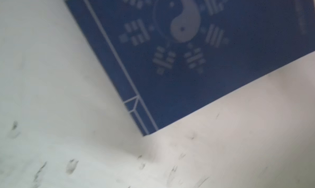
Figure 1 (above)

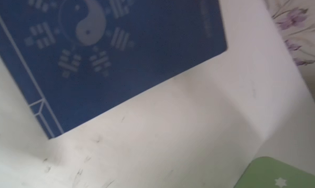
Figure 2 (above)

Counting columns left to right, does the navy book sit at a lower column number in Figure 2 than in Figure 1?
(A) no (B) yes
B
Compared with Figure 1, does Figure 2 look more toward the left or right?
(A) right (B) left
A
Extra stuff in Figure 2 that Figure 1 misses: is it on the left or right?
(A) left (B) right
B
